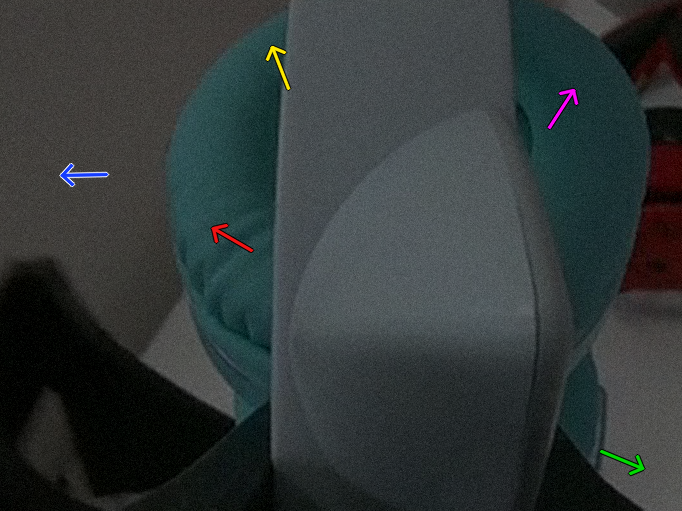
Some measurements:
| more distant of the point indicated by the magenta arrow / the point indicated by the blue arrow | the point indicated by the blue arrow |
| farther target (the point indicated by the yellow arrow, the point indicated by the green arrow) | the point indicated by the green arrow |
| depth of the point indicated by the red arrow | 14.7 cm |
